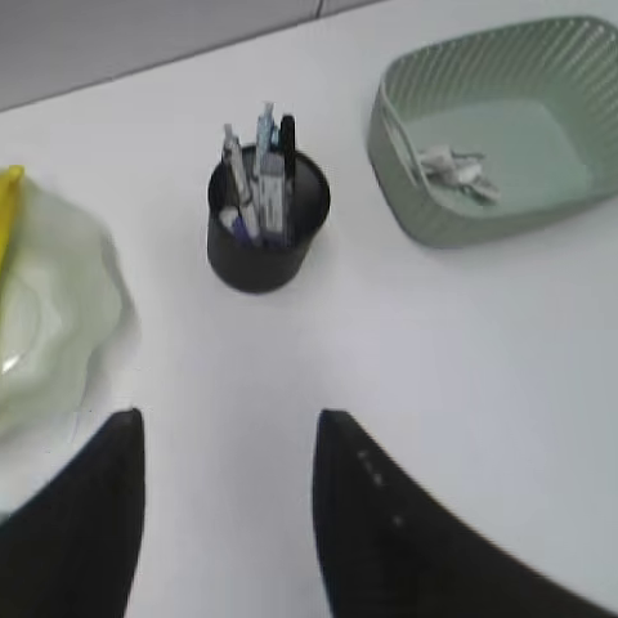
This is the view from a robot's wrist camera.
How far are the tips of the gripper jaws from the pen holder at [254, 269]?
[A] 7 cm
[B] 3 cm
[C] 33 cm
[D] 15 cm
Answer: [C] 33 cm
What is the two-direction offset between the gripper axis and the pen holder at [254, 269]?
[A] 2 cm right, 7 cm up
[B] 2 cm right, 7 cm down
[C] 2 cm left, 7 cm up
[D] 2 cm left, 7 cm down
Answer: [B] 2 cm right, 7 cm down
